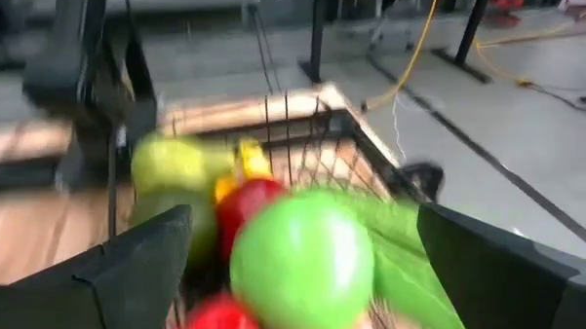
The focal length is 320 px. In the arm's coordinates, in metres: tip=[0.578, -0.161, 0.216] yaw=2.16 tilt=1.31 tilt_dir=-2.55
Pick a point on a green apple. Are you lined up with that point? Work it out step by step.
Green apple: pixel (301, 261)
Where the gripper would land if lowered vertically: (304, 307)
Offset right in the image ≈ 0.000 m
Offset up in the image ≈ 0.016 m
Image right, in the arm's axes = (cos(yaw), sin(yaw)) = (cos(2.16), sin(2.16)) = (-0.556, 0.831)
Image up, in the arm's axes = (-sin(yaw), cos(yaw)) = (-0.831, -0.556)
Move = offset right × image right + offset up × image up = 0.000 × (-0.556, 0.831) + 0.016 × (-0.831, -0.556) = (-0.013, -0.009) m
Target = tip + move = (0.578, -0.161) + (-0.013, -0.009) = (0.565, -0.170) m
Length of the move = √((-0.013)² + (-0.009)²) = 0.016 m
Lined up (within 0.02 m)? 0.016 < 0.02, so yes
